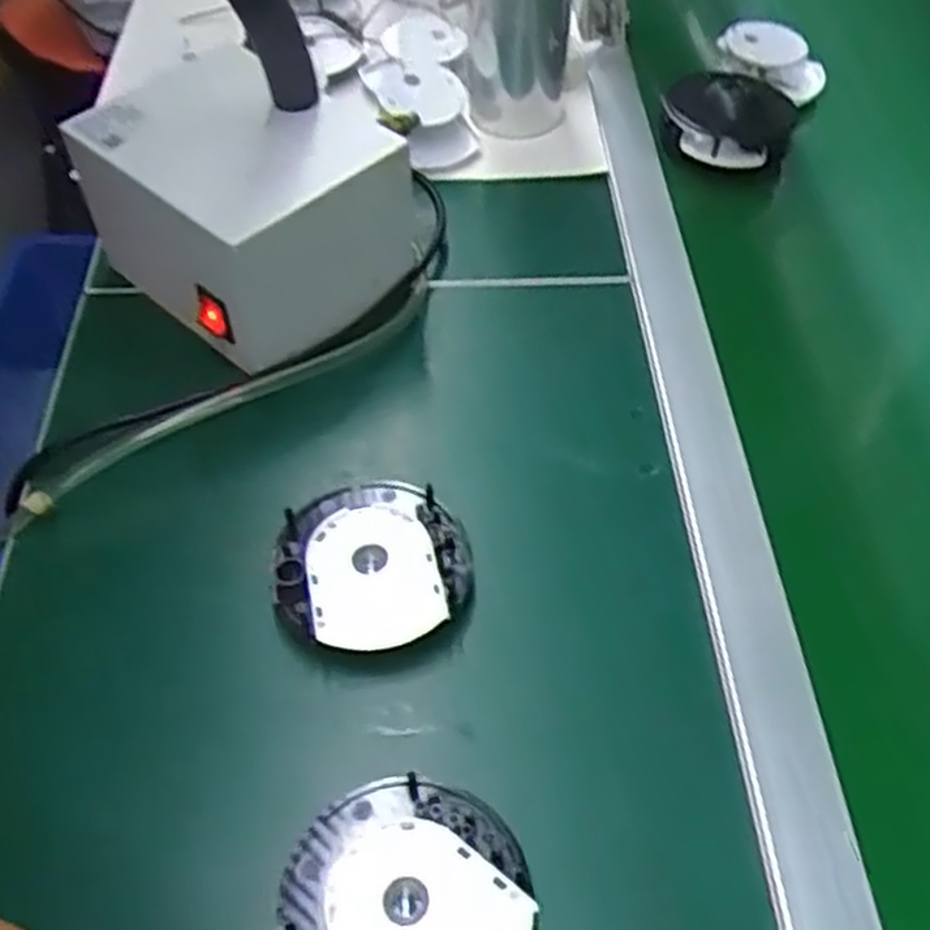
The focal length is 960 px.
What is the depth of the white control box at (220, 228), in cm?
58.8
